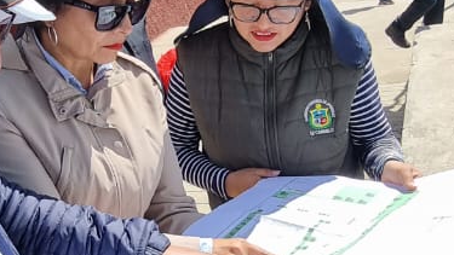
* **which farther the black sunglasses located at 115,12 or the woman in dark vest located at 281,79:** woman in dark vest
* **the spot at pixel 134,251 depth (metres):** 1.24
* **the spot at pixel 61,79 depth from viewpoint (metres):** 1.39
* **est. distance the woman in dark vest located at 281,79 to the black sunglasses located at 115,12 (metres):** 0.42
* **the spot at pixel 363,139 minus the spot at pixel 98,24 depth (metres):** 0.32
